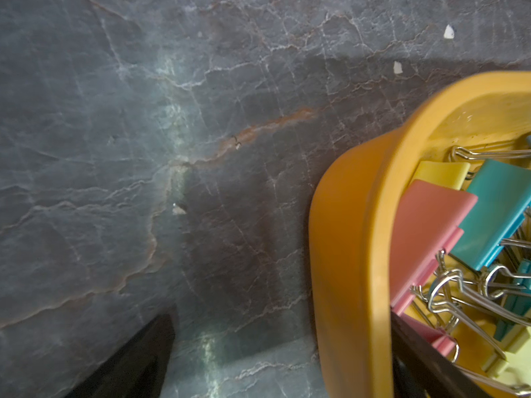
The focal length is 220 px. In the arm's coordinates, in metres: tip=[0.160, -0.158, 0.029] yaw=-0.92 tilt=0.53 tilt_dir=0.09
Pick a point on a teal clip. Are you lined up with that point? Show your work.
Teal clip: pixel (508, 187)
Going straight down, the gripper lands at: (262, 297)
Error right in the picture ≈ 0.116 m
Error up in the picture ≈ 0.054 m
Picture right, in the arm's axes = (cos(yaw), sin(yaw)) = (cos(-0.92), sin(-0.92)) = (0.606, -0.796)
Picture up, in the arm's axes = (-sin(yaw), cos(yaw)) = (0.796, 0.606)
Move = error right × picture right + error up × picture up = 0.116 × (0.606, -0.796) + 0.054 × (0.796, 0.606) = (0.113, -0.060) m
Goal = tip + move = (0.160, -0.158) + (0.113, -0.060) = (0.273, -0.218) m
Distance to move = √(0.113² + (-0.060)²) = 0.128 m
Lined up (within 0.02 m)? 0.128 ≥ 0.02, so no
